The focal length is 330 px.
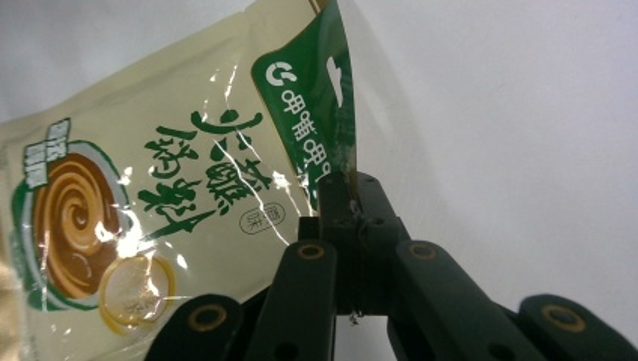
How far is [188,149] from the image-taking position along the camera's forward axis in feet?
0.440

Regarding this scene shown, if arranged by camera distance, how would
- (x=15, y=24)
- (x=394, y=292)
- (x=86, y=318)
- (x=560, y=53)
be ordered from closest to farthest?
(x=394, y=292) < (x=86, y=318) < (x=560, y=53) < (x=15, y=24)

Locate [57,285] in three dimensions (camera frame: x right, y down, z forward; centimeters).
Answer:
(-9.8, 3.9, 12.2)

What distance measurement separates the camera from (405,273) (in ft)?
0.220

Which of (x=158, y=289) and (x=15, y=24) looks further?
(x=15, y=24)

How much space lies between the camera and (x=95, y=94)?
0.155 meters

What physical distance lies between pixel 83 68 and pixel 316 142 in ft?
0.409

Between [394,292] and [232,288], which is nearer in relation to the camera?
[394,292]

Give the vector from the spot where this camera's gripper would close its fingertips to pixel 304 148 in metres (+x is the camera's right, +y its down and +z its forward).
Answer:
(-0.014, -0.020, 0.021)

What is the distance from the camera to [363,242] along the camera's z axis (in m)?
0.079

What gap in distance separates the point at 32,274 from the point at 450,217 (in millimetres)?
165

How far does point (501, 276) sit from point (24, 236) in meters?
0.188

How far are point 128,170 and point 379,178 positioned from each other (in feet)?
0.336

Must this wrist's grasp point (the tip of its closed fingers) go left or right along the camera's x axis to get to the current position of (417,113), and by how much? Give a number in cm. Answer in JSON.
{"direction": "right", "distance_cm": 3.4}

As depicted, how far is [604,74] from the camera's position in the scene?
0.140m

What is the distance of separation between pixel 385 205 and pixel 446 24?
4.23 inches

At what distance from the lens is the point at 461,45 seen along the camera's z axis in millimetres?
147

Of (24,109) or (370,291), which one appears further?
(24,109)

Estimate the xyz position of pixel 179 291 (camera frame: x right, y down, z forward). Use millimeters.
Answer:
(-51, 41, 119)

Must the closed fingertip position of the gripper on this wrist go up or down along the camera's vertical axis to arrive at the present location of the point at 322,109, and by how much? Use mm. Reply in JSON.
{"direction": "up", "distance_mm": 35}

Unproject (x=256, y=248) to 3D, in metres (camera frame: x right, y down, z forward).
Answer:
(-0.023, 0.026, 0.124)

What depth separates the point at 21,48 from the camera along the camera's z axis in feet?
0.539

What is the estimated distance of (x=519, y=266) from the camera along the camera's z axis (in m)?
0.126

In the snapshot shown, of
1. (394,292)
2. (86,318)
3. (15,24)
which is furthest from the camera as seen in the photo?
(15,24)

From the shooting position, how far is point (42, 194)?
132mm

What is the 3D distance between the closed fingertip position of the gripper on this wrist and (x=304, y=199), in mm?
22
